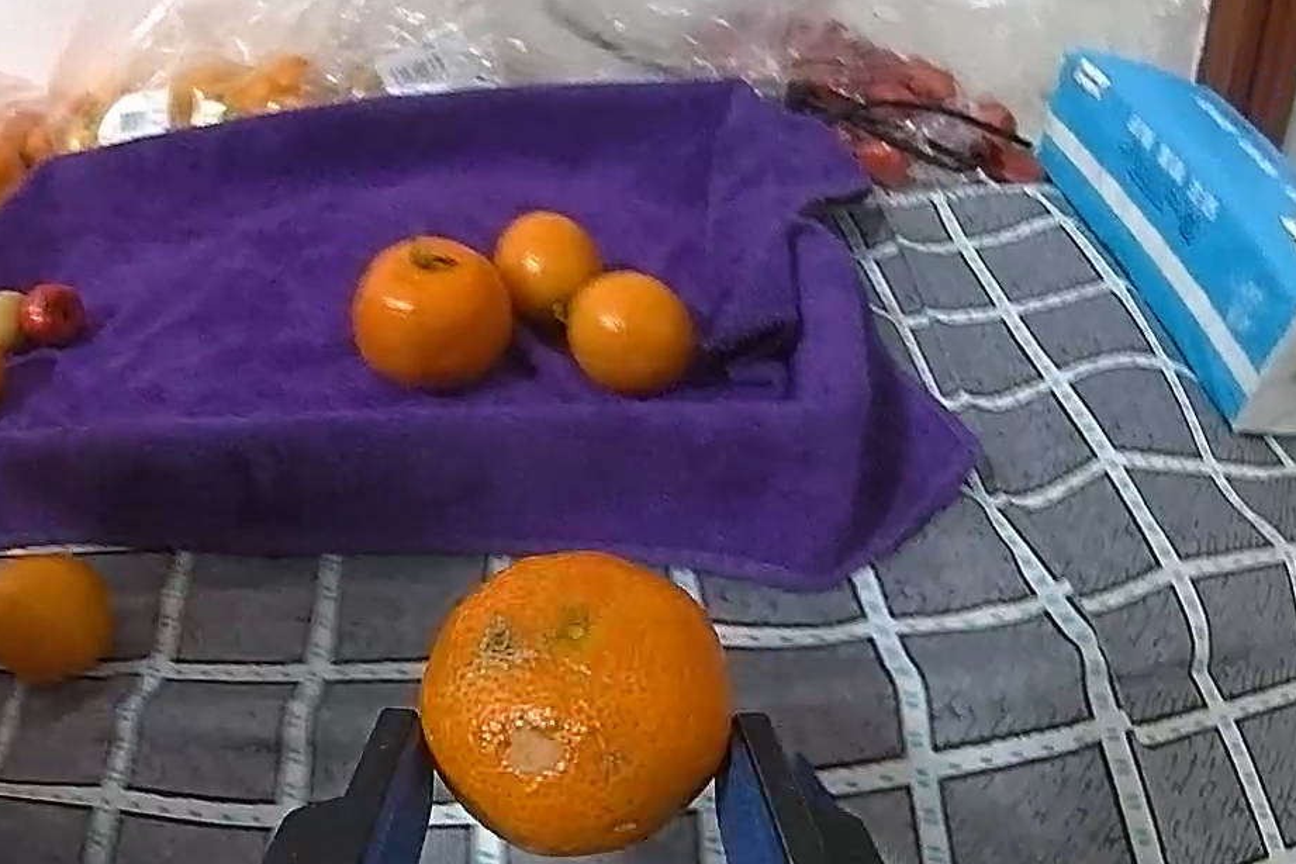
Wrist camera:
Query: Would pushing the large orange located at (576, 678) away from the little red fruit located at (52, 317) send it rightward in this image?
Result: yes
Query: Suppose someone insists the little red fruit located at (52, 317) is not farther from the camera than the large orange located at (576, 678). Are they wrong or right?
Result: wrong
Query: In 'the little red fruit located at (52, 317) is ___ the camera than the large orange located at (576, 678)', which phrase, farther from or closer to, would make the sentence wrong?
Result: closer to
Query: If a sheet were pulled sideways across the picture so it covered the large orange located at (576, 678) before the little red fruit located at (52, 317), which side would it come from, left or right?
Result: right
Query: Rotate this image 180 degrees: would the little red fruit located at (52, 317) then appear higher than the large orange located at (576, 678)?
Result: no
